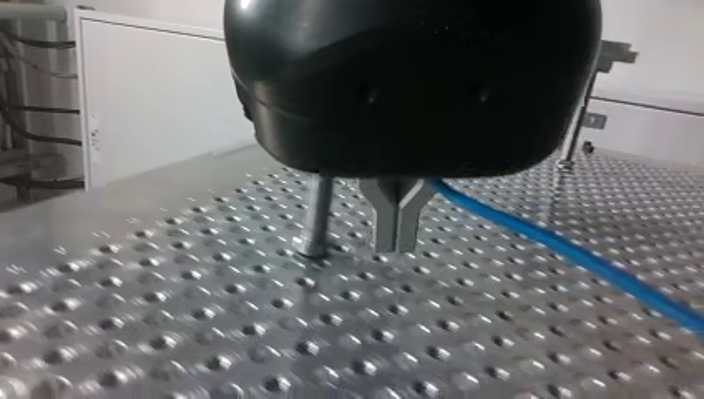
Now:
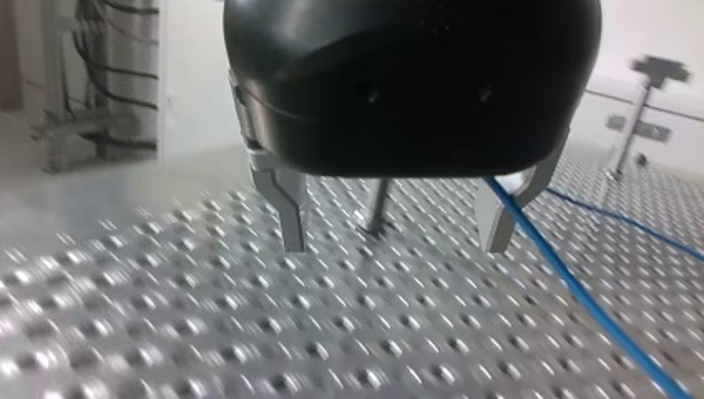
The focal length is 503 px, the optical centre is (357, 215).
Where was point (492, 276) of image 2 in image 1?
[458, 292]
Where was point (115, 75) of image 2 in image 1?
[33, 114]
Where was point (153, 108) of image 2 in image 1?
[78, 145]
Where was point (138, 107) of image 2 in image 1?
[61, 145]
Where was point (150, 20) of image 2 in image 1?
[67, 54]
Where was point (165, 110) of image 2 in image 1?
[90, 145]
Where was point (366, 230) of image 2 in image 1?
[305, 255]
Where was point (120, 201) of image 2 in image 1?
out of view
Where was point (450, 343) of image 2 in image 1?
[420, 389]
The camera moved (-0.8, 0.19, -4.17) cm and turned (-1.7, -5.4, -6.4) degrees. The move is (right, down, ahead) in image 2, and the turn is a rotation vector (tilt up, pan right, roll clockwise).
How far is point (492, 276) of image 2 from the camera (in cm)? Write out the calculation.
In image 1: (458, 292)
Lens distortion: small
Corrected for the turn = (458, 292) rotated by (1.7, 5.4, 6.4) degrees = (499, 292)
Shift in y = 292 − 276 = 16 px
Pixels from centre = 292 − 215 = 77 px
Depth = (focal length × move down − pixels from centre × move ahead) / shift = (503 × 0.19 − 77 × (-4.17)) / 16 = (95.57 − (-321.09)) / 16 = 416.66 / 16 = 26.0 cm
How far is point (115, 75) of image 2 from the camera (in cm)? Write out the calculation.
In image 1: (33, 114)
Lens distortion: small
Corrected for the turn = (33, 114) rotated by (1.7, 5.4, 6.4) degrees = (107, 73)
Shift in x = 107 − 115 = -8 px, too small to triangulate
Depth by eye ≈ 186.7 cm
